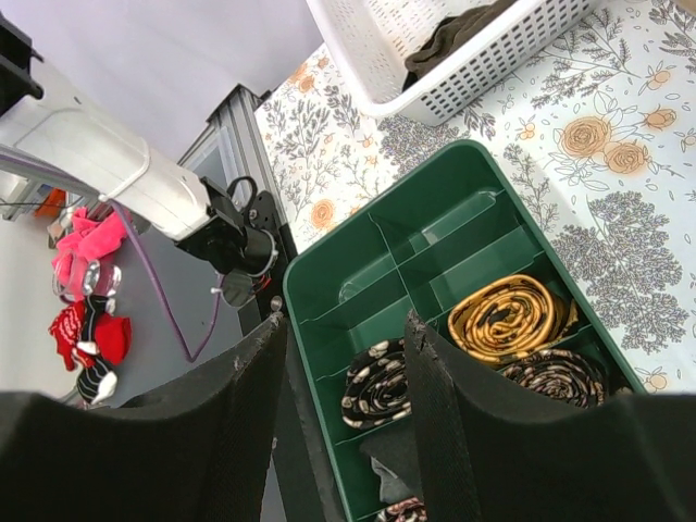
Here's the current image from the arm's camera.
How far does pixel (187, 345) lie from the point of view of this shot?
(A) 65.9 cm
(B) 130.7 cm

A

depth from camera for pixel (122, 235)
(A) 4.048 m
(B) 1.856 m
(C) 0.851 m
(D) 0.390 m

C

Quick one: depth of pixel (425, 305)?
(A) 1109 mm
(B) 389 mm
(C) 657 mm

B

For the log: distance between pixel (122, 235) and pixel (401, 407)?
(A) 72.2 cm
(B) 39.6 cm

A

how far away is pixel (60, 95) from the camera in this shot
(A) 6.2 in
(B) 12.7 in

B

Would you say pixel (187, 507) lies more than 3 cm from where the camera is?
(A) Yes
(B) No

A

